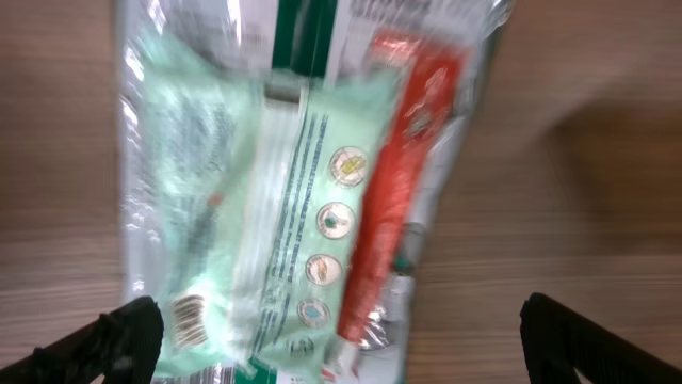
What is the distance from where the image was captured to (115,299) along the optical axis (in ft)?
0.486

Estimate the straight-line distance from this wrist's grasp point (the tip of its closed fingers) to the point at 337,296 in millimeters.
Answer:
30

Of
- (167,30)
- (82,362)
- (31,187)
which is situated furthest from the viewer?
(31,187)

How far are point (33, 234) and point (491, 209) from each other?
19.2 centimetres

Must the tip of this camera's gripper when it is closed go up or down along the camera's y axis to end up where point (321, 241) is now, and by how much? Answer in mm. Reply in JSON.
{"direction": "up", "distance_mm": 17}

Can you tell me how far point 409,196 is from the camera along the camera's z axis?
125 mm

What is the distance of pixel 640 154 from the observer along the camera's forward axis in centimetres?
15.9

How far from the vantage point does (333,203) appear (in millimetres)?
114

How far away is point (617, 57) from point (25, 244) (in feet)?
0.830

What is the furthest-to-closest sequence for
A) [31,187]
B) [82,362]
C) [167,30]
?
[31,187]
[167,30]
[82,362]

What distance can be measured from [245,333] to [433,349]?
105 millimetres

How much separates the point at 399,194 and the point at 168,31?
0.305 feet

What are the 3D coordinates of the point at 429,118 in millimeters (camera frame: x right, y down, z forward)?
(30, -25, 119)

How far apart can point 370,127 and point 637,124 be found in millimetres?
131

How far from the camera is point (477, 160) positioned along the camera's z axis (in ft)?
0.491

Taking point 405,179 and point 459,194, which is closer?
point 405,179

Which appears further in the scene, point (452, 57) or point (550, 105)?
point (550, 105)

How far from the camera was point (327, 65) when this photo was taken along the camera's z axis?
0.118m

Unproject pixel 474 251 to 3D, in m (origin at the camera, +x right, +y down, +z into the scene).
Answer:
(0.063, 0.028, 0.164)

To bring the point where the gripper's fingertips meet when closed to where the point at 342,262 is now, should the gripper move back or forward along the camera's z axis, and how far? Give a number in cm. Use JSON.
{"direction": "forward", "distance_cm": 2.5}

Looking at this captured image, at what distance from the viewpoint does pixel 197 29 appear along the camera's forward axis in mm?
111

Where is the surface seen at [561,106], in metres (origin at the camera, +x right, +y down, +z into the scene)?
(0.094, -0.037, 0.146)

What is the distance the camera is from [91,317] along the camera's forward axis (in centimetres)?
15.0

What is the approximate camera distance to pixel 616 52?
14.2 cm

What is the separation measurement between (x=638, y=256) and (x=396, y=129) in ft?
0.523

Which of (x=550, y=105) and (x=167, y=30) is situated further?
(x=550, y=105)

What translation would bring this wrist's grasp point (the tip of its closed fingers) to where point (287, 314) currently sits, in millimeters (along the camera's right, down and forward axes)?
(-19, 10, 29)
